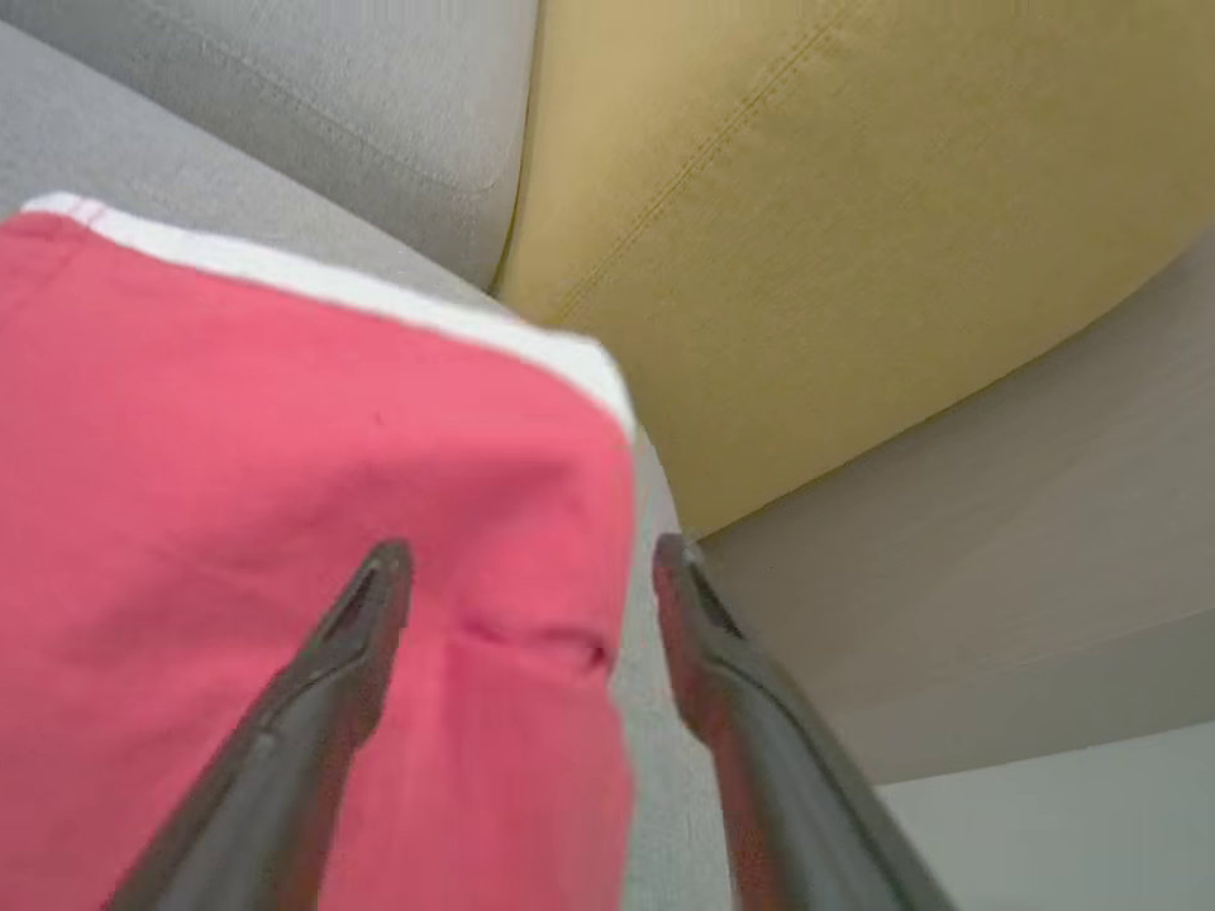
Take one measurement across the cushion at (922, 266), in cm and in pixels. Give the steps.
True span ~ 40.5 cm
Endpoints: (504, 266), (1162, 266)
Span in the image = 1162 - 504 = 658 px
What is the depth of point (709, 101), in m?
0.322
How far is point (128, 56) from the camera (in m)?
0.316
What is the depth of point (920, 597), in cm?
43.9
